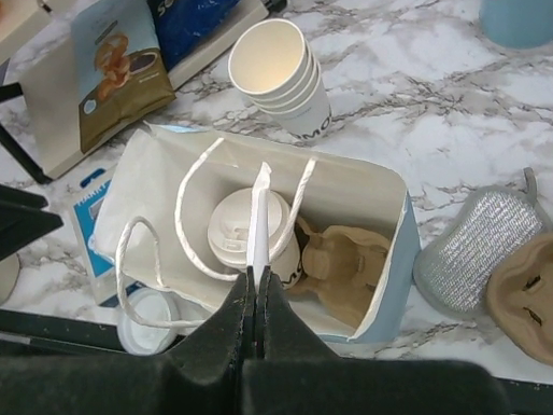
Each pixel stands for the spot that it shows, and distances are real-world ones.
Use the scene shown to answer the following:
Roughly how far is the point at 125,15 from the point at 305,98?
1.325 feet

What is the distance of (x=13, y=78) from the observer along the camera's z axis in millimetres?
868

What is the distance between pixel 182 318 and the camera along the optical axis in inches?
22.96

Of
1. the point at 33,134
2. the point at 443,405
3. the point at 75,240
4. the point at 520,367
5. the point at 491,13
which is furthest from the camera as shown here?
the point at 33,134

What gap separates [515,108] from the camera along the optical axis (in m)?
0.501

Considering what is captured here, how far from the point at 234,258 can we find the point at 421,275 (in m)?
0.216

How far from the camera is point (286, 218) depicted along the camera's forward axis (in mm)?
420

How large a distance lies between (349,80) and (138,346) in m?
0.470

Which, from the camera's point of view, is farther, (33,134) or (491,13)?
(33,134)

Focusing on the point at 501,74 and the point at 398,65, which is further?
the point at 398,65

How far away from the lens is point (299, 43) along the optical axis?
45.0 cm

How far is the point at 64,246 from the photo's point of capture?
70.0 cm

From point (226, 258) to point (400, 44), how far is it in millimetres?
384

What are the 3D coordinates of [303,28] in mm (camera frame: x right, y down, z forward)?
(41, -269, 645)

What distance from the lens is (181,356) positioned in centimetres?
7.6

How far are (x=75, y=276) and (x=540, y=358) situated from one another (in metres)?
0.637

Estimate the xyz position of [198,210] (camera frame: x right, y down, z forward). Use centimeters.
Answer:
(-8.0, 0.4, 43.7)

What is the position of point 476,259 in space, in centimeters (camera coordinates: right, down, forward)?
(21.7, 5.6, 45.5)

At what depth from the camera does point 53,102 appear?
763 mm

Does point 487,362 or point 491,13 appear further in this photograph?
point 491,13

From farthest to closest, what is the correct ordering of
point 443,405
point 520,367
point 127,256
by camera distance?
point 520,367 → point 127,256 → point 443,405

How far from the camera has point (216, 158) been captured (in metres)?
0.359

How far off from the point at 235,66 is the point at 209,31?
205 millimetres
